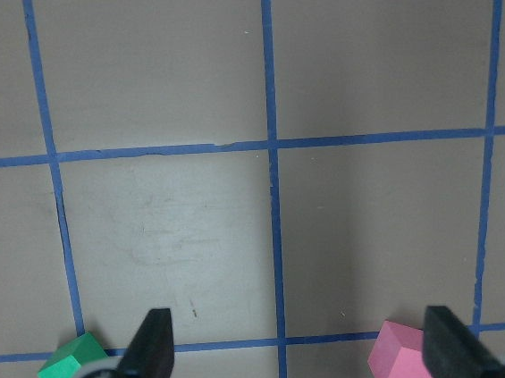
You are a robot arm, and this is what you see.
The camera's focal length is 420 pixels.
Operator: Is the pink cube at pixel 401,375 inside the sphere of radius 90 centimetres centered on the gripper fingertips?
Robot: Yes.
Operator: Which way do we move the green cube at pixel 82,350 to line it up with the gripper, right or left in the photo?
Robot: Right.
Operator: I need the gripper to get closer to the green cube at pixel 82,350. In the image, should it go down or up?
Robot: Down.
